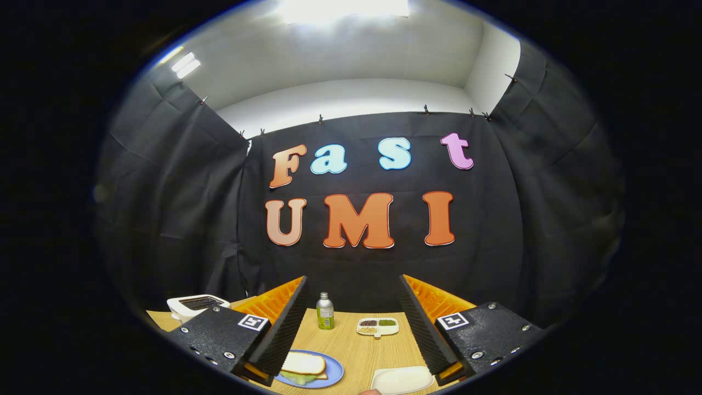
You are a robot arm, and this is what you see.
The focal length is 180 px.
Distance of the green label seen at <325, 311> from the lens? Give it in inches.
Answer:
Approx. 21.5 in
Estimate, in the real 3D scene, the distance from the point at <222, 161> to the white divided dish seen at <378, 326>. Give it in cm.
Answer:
Approx. 153.3 cm
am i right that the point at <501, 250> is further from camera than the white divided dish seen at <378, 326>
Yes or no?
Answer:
Yes
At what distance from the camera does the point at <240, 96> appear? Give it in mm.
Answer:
Approx. 1812 mm
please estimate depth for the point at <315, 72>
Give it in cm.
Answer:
Approx. 161.7 cm
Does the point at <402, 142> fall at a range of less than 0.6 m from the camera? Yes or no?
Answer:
No
